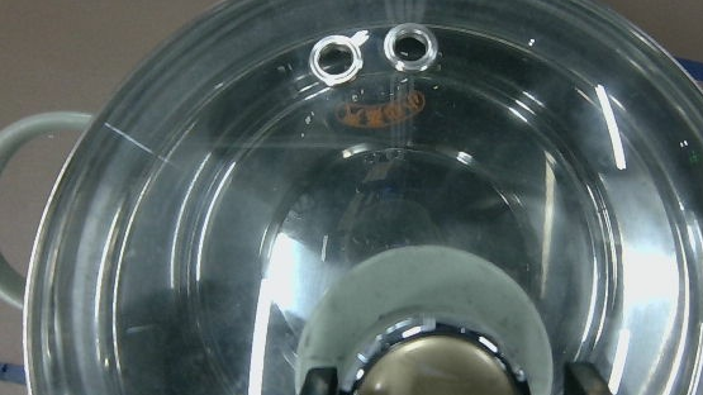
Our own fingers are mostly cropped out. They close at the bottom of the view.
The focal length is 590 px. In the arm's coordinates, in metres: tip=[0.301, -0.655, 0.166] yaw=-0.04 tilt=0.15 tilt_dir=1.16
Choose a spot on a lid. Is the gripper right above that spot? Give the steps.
Lid: pixel (469, 165)
Spot straight below the gripper: (451, 393)
Gap right in the picture ≈ 0.013 m
Gap up in the picture ≈ 0.065 m
Picture right, in the arm's axes = (cos(yaw), sin(yaw)) = (cos(-0.04), sin(-0.04)) = (0.999, -0.040)
Picture up, in the arm's axes = (-sin(yaw), cos(yaw)) = (0.040, 0.999)
Move = gap right × picture right + gap up × picture up = 0.013 × (0.999, -0.040) + 0.065 × (0.040, 0.999) = (0.016, 0.064) m
New position = tip + move = (0.301, -0.655) + (0.016, 0.064) = (0.317, -0.591) m
Length of the move = √(0.016² + 0.064²) = 0.066 m
Lined up (within 0.02 m)? 0.066 ≥ 0.02, so no
